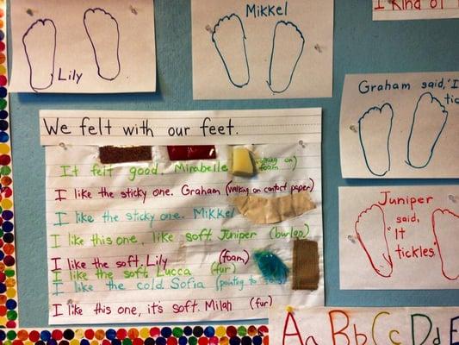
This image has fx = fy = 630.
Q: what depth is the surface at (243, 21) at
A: 1.34m
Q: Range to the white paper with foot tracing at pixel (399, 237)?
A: 1.37m
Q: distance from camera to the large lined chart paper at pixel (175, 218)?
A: 1.37m
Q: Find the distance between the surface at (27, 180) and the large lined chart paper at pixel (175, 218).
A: 0.33m
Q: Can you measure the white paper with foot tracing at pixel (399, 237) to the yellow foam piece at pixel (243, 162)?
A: 0.38m
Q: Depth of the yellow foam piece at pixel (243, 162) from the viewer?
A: 1.35m
